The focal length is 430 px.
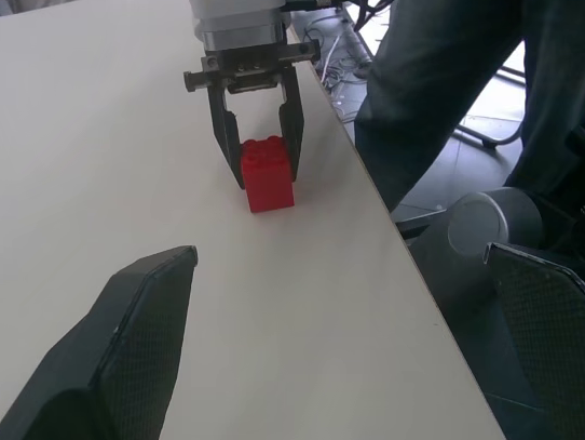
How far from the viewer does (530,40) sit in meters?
0.525

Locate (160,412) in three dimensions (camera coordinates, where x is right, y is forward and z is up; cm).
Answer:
(-2.4, 7.6, -3.5)

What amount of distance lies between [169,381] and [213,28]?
221 millimetres

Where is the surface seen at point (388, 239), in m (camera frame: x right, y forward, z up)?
(0.064, 0.287, -0.013)

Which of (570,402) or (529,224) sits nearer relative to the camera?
(570,402)

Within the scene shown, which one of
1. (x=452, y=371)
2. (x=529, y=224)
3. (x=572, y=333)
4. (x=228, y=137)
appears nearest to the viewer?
(x=572, y=333)

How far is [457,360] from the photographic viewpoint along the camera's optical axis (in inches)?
8.88

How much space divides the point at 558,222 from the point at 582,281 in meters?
0.426

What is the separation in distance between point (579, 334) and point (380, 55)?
0.629 meters

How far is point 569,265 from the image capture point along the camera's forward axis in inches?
3.05

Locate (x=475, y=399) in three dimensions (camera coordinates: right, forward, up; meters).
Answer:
(0.092, 0.211, -0.091)

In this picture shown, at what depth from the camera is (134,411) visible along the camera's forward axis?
2.58 inches

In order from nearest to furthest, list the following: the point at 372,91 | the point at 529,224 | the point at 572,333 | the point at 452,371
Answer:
the point at 572,333 < the point at 452,371 < the point at 529,224 < the point at 372,91

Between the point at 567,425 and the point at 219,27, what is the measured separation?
248 millimetres

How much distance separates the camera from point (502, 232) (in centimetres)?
42.6

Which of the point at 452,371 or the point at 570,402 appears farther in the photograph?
the point at 452,371

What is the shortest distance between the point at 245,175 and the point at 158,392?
0.229m

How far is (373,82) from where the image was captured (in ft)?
2.167

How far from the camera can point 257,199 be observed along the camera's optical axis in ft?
1.007

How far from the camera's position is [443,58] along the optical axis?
0.572m

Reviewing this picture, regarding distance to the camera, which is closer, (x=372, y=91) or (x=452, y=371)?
(x=452, y=371)

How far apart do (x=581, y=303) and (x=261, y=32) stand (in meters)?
0.235

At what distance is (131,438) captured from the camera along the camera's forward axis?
6.5 centimetres
